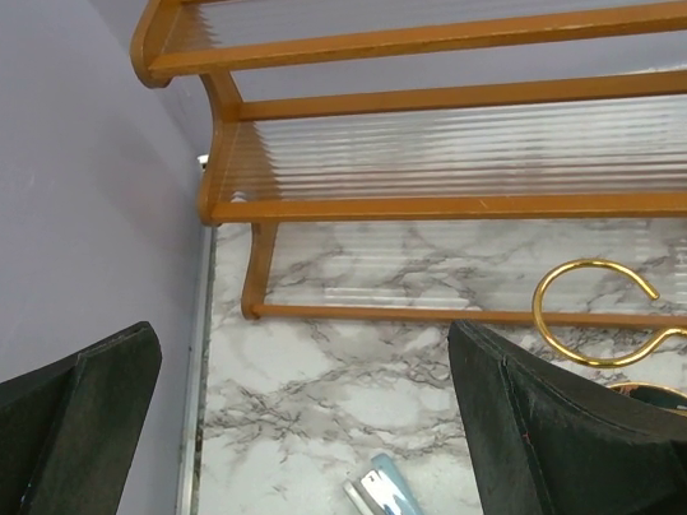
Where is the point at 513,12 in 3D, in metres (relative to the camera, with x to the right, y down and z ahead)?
(0.117, -0.169, 0.349)

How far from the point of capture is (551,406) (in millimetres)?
85

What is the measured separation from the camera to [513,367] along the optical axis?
0.103m

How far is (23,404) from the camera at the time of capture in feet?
0.269

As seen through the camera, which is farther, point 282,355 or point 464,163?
point 464,163

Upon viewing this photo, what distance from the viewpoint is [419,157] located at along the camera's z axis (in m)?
0.625

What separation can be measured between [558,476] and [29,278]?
402 mm

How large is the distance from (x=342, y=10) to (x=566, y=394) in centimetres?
37.2

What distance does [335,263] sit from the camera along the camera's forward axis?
1.949 feet

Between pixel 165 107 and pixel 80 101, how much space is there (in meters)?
0.180

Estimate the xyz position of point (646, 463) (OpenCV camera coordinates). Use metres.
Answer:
(0.037, 0.025, 0.060)

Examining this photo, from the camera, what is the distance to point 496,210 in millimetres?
407

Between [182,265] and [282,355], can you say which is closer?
[282,355]

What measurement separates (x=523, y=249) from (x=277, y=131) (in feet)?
0.977

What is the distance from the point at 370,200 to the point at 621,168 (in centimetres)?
32.9

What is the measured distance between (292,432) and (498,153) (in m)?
0.404

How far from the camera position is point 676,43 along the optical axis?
62.6cm

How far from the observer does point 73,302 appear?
417 millimetres

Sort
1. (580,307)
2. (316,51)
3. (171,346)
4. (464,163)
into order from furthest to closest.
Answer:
1. (464,163)
2. (171,346)
3. (580,307)
4. (316,51)

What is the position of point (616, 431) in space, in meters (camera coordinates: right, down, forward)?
(0.037, 0.024, 0.068)

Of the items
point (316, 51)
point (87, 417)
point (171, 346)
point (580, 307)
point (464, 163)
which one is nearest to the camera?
point (87, 417)

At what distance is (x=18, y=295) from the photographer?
0.359 m

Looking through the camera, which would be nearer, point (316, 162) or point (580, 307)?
point (580, 307)
